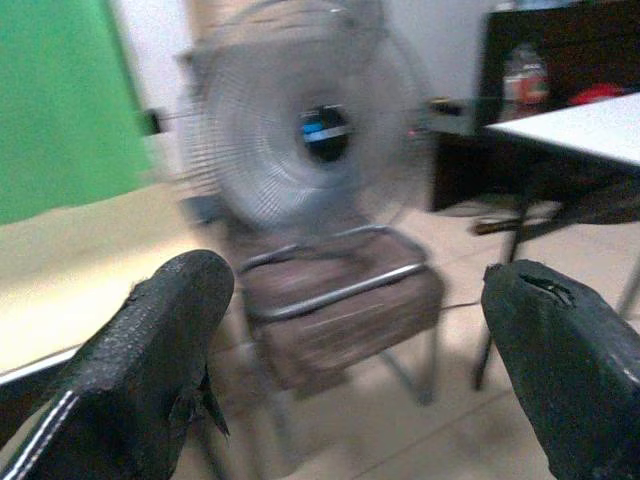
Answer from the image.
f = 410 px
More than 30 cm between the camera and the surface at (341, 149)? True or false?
True.
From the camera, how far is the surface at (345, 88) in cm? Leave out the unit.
63.1
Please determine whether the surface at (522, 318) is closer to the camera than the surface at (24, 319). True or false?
True.
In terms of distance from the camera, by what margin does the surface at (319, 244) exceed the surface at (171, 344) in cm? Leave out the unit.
73.1
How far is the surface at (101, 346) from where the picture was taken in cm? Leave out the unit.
6.2
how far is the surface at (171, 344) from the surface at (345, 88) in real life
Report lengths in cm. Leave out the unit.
61.8
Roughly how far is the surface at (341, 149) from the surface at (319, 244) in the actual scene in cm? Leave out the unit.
20.6
